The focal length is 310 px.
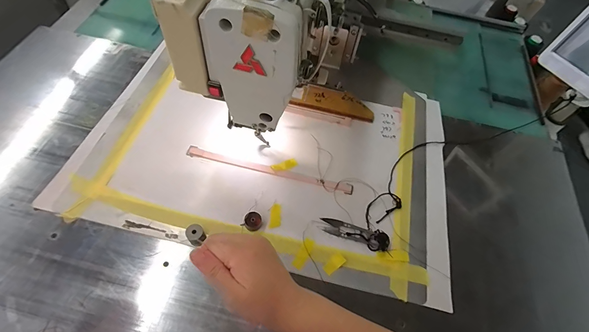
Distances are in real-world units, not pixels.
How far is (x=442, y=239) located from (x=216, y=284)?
345mm

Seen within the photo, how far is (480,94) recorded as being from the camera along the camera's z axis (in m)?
0.643

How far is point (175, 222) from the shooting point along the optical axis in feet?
1.449

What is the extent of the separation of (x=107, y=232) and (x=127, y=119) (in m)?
0.203

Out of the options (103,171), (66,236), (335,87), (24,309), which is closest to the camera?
(24,309)

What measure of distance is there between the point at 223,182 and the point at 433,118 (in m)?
0.405

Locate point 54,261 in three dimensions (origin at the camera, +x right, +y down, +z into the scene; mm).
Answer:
(-314, 125, 403)

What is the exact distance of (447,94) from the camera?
2.067 feet

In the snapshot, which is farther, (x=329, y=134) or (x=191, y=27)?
(x=329, y=134)

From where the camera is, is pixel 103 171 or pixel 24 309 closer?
pixel 24 309

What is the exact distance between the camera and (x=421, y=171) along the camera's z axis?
52.2cm

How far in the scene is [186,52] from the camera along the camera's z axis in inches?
14.13

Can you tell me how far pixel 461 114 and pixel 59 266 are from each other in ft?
2.323

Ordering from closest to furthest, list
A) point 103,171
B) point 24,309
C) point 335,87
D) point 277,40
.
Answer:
point 277,40
point 24,309
point 103,171
point 335,87

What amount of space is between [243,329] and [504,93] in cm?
68.6

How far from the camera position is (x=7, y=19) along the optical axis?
2.971 ft

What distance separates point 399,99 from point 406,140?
12.0 centimetres

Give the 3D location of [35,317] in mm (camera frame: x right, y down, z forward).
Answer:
(-312, 182, 372)

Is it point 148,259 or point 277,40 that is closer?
point 277,40

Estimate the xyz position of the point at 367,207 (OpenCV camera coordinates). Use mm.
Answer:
(113, 64, 478)

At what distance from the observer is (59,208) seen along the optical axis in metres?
0.436

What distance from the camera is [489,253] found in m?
0.466

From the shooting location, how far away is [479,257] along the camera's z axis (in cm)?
46.7
